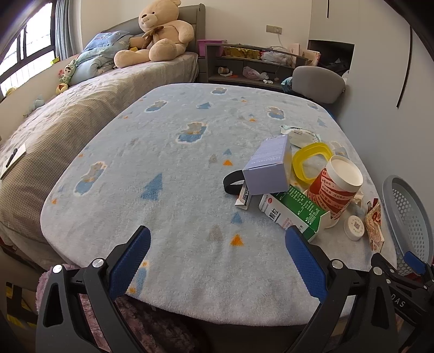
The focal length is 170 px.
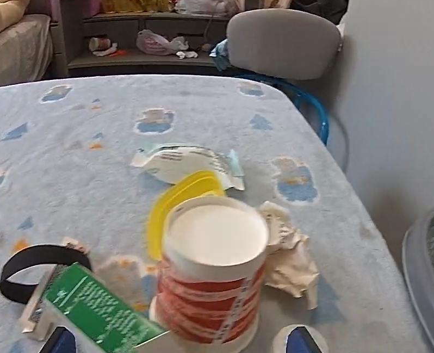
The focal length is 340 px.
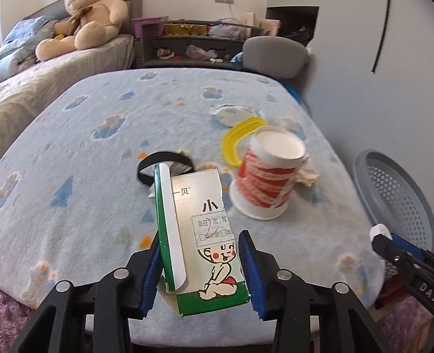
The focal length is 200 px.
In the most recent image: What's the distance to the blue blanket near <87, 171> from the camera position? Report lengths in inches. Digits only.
9
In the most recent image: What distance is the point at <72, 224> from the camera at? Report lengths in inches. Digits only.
7
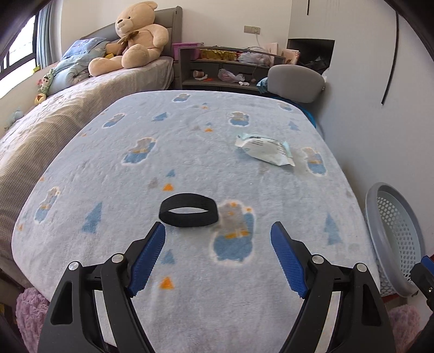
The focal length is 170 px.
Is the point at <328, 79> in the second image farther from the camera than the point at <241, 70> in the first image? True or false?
false
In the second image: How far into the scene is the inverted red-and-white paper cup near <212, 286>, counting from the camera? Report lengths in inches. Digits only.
6
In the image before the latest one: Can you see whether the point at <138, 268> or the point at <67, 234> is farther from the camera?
point at <67, 234>
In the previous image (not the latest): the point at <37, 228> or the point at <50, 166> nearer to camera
point at <37, 228>
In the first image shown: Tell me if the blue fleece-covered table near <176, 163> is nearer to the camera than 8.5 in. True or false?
false
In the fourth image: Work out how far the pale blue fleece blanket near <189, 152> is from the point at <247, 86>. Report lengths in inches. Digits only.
43
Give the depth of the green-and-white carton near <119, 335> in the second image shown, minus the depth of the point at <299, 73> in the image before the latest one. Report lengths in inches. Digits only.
-34
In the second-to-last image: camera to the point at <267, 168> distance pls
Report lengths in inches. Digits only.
7
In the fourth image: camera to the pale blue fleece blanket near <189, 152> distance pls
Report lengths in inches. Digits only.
11
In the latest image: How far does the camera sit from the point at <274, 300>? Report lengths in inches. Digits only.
5
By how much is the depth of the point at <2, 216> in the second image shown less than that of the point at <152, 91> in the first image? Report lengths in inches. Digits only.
11
